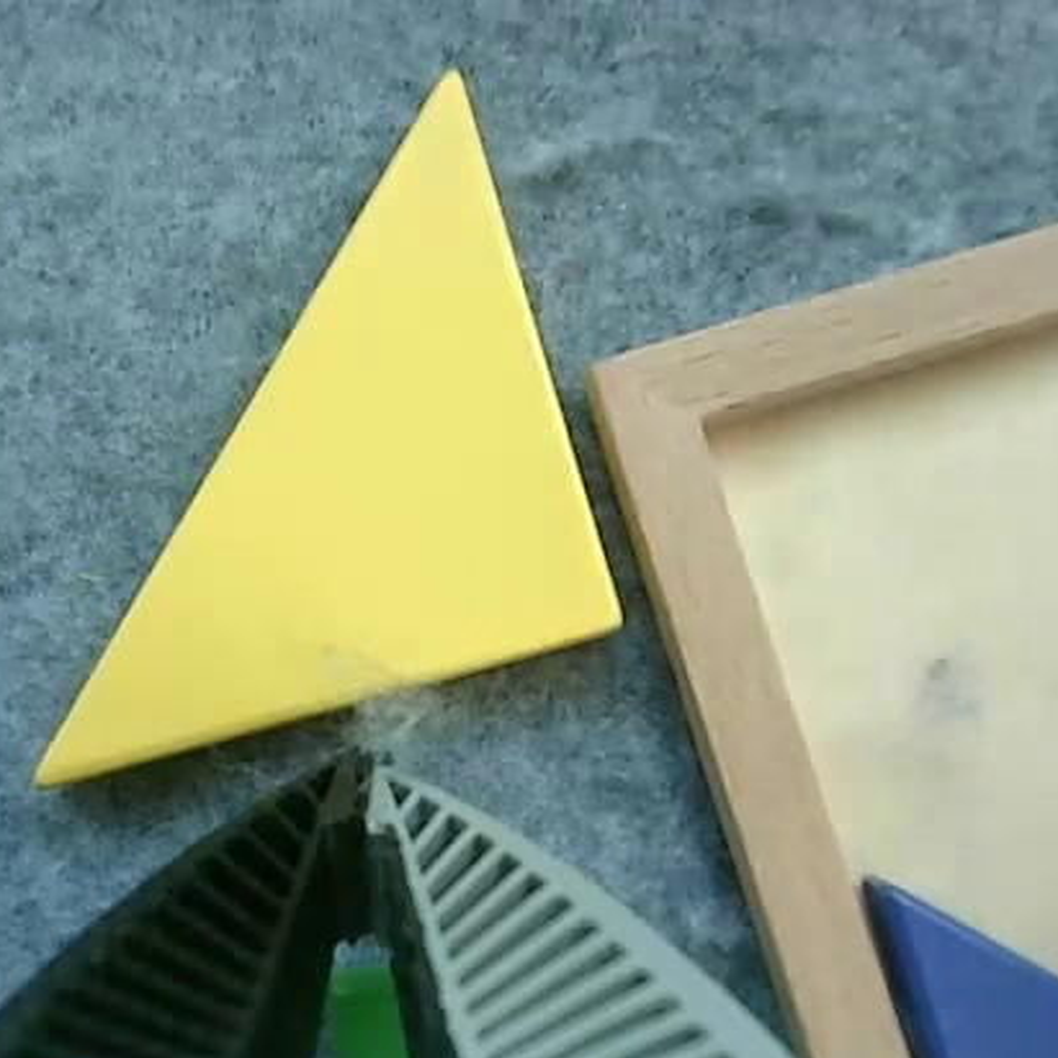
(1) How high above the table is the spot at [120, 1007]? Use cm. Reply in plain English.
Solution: Its height is 4.6 cm.
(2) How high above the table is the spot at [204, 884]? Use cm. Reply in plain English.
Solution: Its height is 3.1 cm.
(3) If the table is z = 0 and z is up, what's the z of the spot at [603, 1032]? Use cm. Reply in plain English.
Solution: It's 5.2 cm up.
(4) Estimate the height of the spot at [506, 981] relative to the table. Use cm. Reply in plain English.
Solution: Its height is 4.6 cm.
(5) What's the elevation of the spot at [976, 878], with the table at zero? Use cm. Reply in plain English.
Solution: Its height is 0.0 cm.
